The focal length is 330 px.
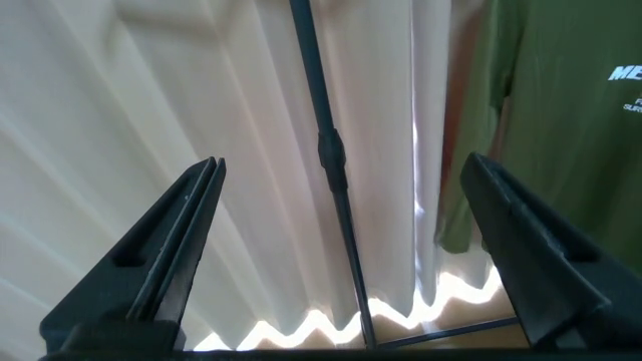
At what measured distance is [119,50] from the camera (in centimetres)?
44.6

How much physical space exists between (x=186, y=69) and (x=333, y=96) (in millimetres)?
239

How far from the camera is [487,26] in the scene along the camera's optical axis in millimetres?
452

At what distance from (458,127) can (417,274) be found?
473 millimetres

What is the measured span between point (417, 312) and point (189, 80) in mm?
895

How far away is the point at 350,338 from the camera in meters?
1.00

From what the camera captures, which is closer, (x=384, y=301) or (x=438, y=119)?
(x=438, y=119)

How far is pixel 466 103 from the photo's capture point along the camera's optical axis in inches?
21.25

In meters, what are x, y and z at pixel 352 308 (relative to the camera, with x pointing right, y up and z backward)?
(0.111, -0.390, -0.991)

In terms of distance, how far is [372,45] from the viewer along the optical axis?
49.3 centimetres

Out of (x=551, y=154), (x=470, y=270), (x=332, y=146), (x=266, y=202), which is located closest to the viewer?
(x=332, y=146)

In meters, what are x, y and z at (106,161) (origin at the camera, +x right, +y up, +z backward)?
(-0.359, 0.029, -0.567)

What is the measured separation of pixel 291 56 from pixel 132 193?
39.1cm

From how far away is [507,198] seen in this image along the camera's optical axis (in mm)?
120

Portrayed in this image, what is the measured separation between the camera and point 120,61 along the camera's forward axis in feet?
1.50

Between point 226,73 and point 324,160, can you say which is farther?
point 226,73

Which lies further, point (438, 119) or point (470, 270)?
point (470, 270)

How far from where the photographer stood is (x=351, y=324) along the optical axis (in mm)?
1019

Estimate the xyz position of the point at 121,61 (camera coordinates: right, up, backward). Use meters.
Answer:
(-0.269, 0.163, -0.458)

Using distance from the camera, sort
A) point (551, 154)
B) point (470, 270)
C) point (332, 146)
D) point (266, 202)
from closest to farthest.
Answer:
point (332, 146) < point (551, 154) < point (266, 202) < point (470, 270)

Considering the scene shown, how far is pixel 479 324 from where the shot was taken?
3.057 feet

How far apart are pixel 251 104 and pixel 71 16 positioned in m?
0.26

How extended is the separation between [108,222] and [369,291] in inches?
28.66
